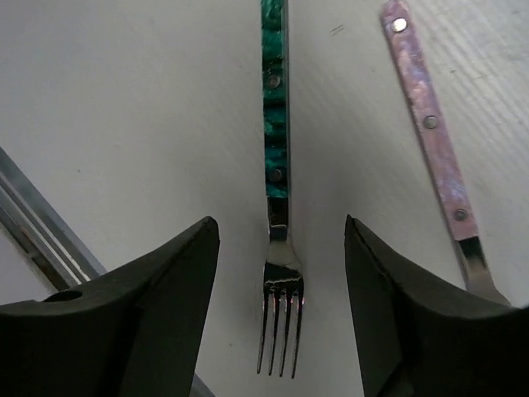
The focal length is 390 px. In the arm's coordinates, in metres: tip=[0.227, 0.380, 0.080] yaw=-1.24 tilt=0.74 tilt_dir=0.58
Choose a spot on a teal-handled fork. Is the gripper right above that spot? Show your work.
Teal-handled fork: at (282, 269)
Going straight down, the gripper lands at: (311, 194)
Gap right in the picture ≈ -0.016 m
Gap up in the picture ≈ -0.043 m
Picture right, in the arm's axes = (cos(yaw), sin(yaw)) = (cos(-1.24), sin(-1.24)) = (0.325, -0.946)
Picture up, in the arm's axes = (-sin(yaw), cos(yaw)) = (0.946, 0.325)
Move = gap right × picture right + gap up × picture up = -0.016 × (0.325, -0.946) + (-0.043) × (0.946, 0.325) = (-0.046, 0.001) m
Goal = tip + move = (0.227, 0.380) + (-0.046, 0.001) = (0.181, 0.381) m
Distance to move = √((-0.046)² + 0.001²) = 0.046 m
Lined up (within 0.02 m)? 0.046 ≥ 0.02, so no
